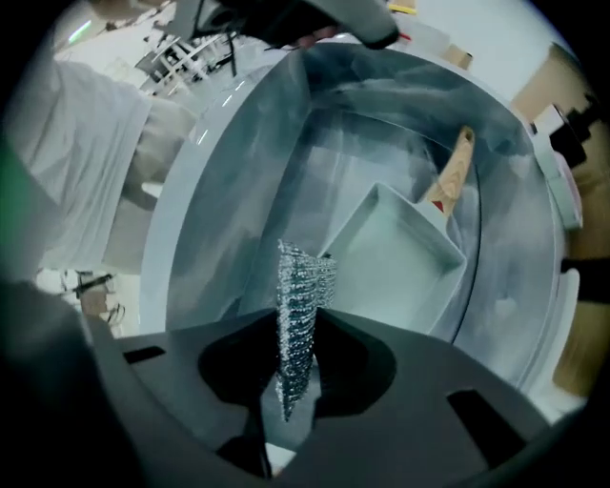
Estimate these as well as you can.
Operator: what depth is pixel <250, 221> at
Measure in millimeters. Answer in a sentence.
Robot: Pixel <250, 221> appears at a camera distance of 162 mm.
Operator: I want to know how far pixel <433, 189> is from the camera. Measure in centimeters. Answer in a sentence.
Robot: Pixel <433, 189> is at a depth of 13.2 cm.
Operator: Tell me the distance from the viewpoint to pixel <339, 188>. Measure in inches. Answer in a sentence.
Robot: In this image, the depth of pixel <339, 188> is roughly 7.5 in.
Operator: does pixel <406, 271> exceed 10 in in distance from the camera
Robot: No
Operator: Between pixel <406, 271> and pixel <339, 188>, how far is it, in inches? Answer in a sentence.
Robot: The distance from pixel <339, 188> to pixel <406, 271> is 5.7 in.
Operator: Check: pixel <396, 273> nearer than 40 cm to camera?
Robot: Yes
